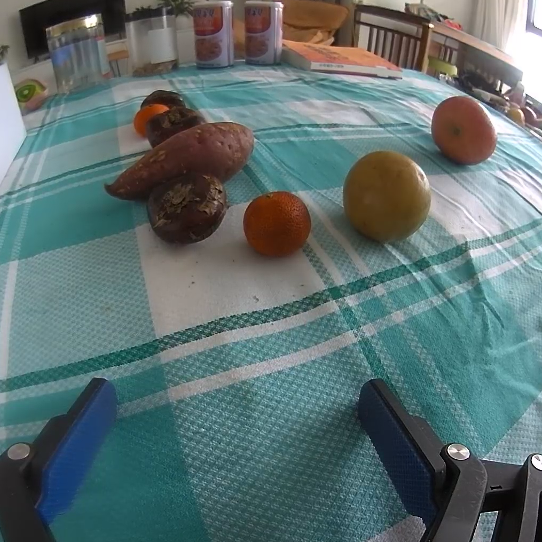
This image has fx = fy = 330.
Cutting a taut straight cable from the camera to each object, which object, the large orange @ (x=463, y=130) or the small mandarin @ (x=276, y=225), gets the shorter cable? the small mandarin
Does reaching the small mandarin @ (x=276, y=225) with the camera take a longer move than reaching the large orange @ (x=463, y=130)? no
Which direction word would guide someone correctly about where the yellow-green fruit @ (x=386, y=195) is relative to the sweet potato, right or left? right
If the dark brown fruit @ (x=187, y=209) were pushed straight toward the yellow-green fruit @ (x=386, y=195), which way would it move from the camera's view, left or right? right
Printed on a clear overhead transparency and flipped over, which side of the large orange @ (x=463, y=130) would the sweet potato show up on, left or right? right
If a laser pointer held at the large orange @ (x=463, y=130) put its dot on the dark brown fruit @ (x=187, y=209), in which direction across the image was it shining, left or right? left
